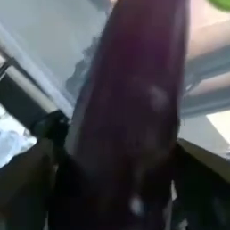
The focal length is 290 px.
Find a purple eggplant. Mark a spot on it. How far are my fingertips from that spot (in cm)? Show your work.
Where the fingertips would meet: pixel (117, 150), depth ≈ 10.9 cm
Purple eggplant: pixel (133, 110), depth ≈ 8.4 cm
Forward = object depth − fingertip depth = 8.4 − 10.9 = -2.5 cm
Right of the fingertips ≈ 0.2 cm
Down from the fingertips ≈ -1.6 cm
Straight-line distance = √(forward² + right² + down²) = √((-2.5)² + 0.2² + (-1.6)²) = 3.0 cm
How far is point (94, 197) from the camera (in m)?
0.083
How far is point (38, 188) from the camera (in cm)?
8.2
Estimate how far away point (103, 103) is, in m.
0.086
